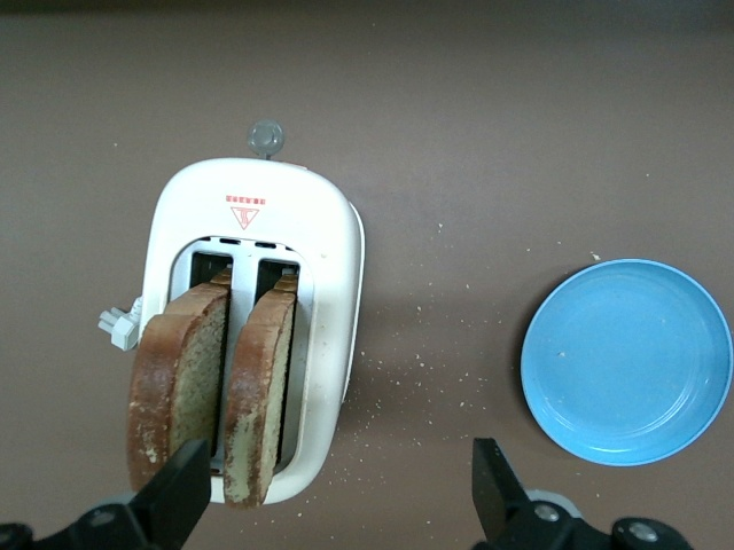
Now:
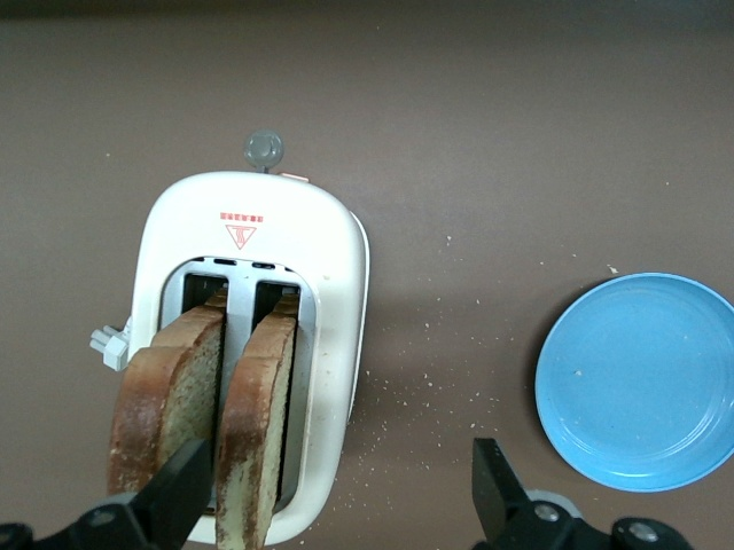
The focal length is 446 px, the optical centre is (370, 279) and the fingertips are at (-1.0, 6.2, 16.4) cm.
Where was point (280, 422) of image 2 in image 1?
[280, 388]
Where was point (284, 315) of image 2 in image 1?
[284, 292]
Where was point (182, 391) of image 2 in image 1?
[192, 355]
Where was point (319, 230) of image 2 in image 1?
[317, 212]
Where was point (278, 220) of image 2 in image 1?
[279, 203]
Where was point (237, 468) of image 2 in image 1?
[243, 419]
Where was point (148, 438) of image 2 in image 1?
[163, 393]
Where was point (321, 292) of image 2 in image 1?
[319, 270]
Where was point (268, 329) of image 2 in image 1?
[270, 301]
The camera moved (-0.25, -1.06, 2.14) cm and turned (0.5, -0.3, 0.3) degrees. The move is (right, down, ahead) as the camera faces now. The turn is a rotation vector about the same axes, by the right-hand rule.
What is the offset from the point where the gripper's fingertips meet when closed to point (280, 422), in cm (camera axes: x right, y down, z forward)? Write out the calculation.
Match in image 1: (280, 388)
Lens distortion: small
Without the rotation = (280, 388) rotated by (-0.5, 0.3, -0.3) degrees = (283, 392)
Shift in y = 392 - 422 = -30 px
Pixels from centre = 392 - 279 = 113 px
Depth = (focal length * move down - pixels from centre * move ahead) / shift = (446 * (-1.06) - 113 * 2.14) / (-30) = (-472.76 - 241.82) / (-30) = -714.58 / (-30) = 23.8 cm
Right of the camera = (x - centre x) * depth / focal length = (280 - 370) * 23.8 / 446 = -4.8 cm
Down from the camera = (y - centre y) * depth / focal length = (422 - 279) * 23.8 / 446 = 7.6 cm
From the fingertips = (right, down, depth) - fingertips = (-4.8, 7.6, 23.8) - (-1.0, 6.2, 16.4) = (-3.8, 1.4, 7.4) cm
Between the fingers? no
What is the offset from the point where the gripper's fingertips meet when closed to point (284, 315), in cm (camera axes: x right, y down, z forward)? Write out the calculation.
Match in image 1: (284, 292)
Lens distortion: small
Without the rotation = (284, 292) rotated by (-0.5, 0.3, -0.3) degrees = (286, 296)
Shift in y = 296 - 315 = -19 px
Pixels from centre = 296 - 279 = 17 px
Depth = (focal length * move down - pixels from centre * move ahead) / shift = (446 * (-1.06) - 17 * 2.14) / (-19) = (-472.76 - 36.38) / (-19) = -509.14 / (-19) = 26.8 cm
Right of the camera = (x - centre x) * depth / focal length = (284 - 370) * 26.8 / 446 = -5.2 cm
Down from the camera = (y - centre y) * depth / focal length = (315 - 279) * 26.8 / 446 = 2.2 cm
From the fingertips = (right, down, depth) - fingertips = (-5.2, 2.2, 26.8) - (-1.0, 6.2, 16.4) = (-4.2, -4.0, 10.4) cm
Between the fingers? no
